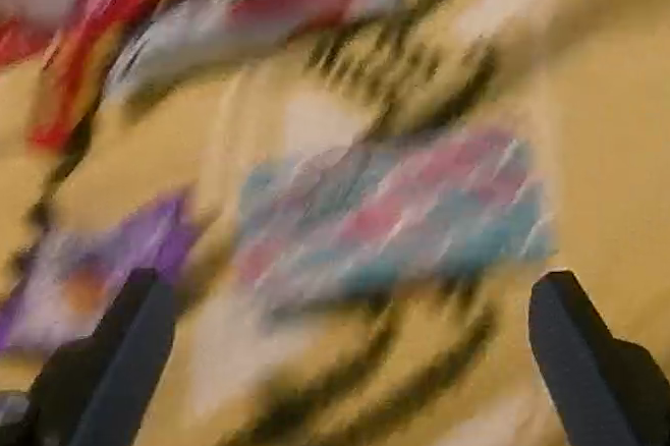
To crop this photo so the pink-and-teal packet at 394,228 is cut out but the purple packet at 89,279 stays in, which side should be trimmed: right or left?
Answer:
right
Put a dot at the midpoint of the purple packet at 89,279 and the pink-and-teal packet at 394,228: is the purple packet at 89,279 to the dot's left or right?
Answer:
left
